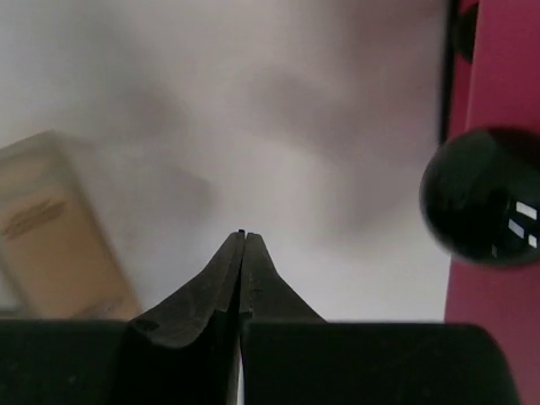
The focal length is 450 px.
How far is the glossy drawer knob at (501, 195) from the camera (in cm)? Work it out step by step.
True size ≈ 3.0 cm
Edge pixels: (501, 128), (501, 266)
Apparent size = 266 − 128 = 138 px
Distance = focal length × true size ÷ apparent size = 450 × 3.0 ÷ 138 = 9.8 cm
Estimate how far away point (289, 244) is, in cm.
23.0
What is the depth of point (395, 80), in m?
0.230
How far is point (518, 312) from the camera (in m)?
0.120
